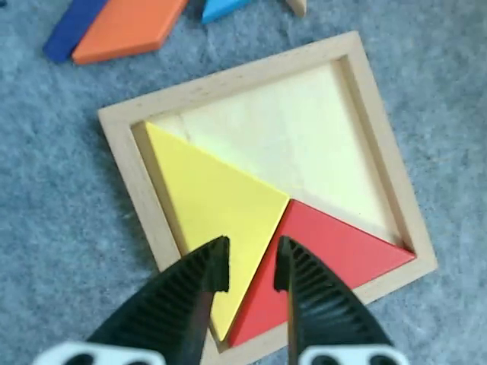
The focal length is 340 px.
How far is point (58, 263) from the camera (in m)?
0.140
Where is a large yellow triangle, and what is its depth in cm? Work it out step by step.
Position in the image: (210, 199)
Edge pixels: (174, 235), (277, 190)
Size in pixels = sqrt((277 - 174)**2 + (235 - 190)**2) = 112 px
True size ~ 4.8 cm
Distance from the camera = focal length * true size / size in pixels = 340 * 4.8 / 112 = 14.6 cm
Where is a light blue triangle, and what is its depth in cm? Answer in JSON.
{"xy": [210, 13], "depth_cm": 14.7}
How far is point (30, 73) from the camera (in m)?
0.140
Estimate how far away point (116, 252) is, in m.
0.146
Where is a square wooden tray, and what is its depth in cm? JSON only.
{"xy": [342, 51], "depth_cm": 16.2}
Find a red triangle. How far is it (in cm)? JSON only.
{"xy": [359, 256], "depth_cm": 15.9}
